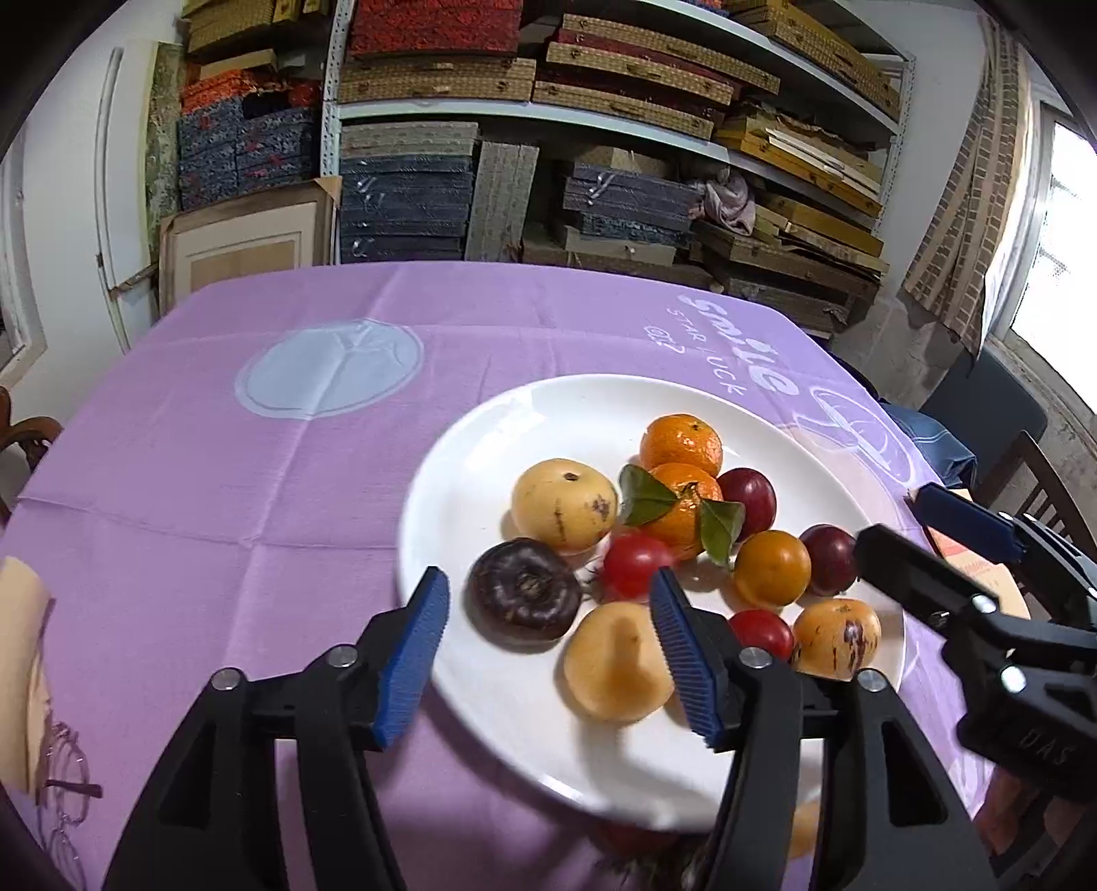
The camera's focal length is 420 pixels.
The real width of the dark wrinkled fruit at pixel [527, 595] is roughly 4 cm.
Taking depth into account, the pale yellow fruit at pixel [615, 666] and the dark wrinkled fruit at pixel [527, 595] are 4 cm apart.
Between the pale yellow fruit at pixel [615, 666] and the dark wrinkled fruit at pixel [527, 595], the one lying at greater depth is the dark wrinkled fruit.
